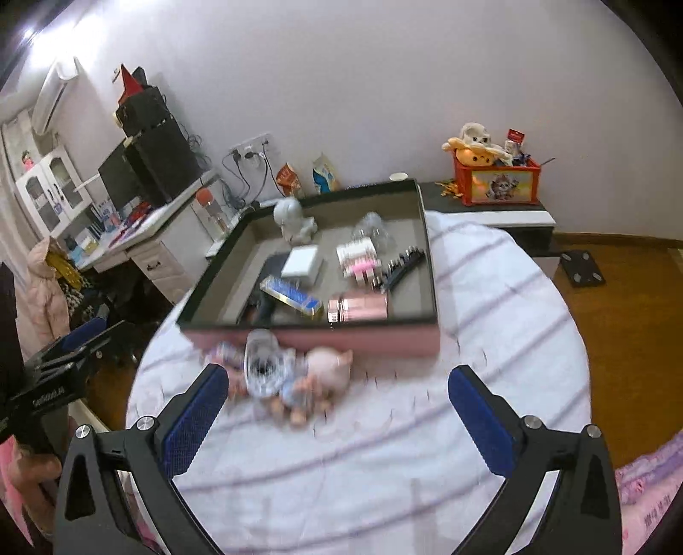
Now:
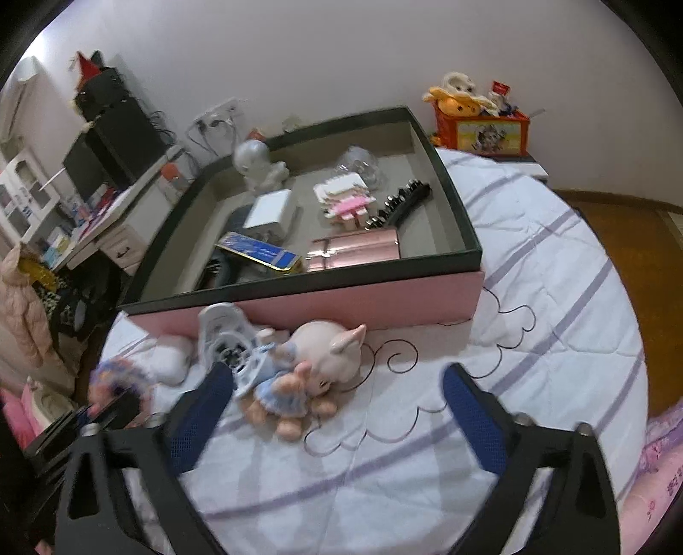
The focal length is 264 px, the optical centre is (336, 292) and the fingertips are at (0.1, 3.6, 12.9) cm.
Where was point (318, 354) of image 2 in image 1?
[322, 370]
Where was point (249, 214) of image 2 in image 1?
[285, 263]
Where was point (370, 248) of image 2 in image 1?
[370, 306]
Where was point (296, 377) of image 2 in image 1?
[310, 383]
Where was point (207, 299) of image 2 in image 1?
[249, 326]
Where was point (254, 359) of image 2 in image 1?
[280, 369]
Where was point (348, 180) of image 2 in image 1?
[362, 246]
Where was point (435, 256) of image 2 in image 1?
[407, 318]
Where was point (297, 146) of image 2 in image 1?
[325, 205]
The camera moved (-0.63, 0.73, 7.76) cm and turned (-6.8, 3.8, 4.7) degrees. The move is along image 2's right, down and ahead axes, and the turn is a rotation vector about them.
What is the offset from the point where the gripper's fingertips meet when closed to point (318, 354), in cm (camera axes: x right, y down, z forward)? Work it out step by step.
Same point in image 1: (322, 370)
Lens distortion: too large to triangulate
Depth by eye ≈ 13.1 cm
Right of the camera = (x − centre x) × depth ÷ focal length = (318 − 336) × 13.1 ÷ 264 = -0.9 cm
Down from the camera = (y − centre y) × depth ÷ focal length = (354 − 292) × 13.1 ÷ 264 = 3.1 cm
From the fingertips = (right, down, depth) − fingertips = (-0.9, 3.1, 13.1) − (0.1, 3.6, 12.9) = (-1.0, -0.5, 0.2) cm
If I closed now, would that point be between the fingertips? yes
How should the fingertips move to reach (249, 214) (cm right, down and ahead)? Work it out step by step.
Same point in image 1: (285, 263)
Lens distortion: too large to triangulate
Depth by eye ≈ 26.1 cm
Right of the camera ≈ -9.3 cm
Down from the camera ≈ -8.4 cm
From the fingertips = (right, down, depth) − fingertips = (-9.3, -8.4, 26.1) − (0.1, 3.6, 12.9) = (-9.4, -12.0, 13.2) cm
If I closed now, would that point be between the fingertips? no
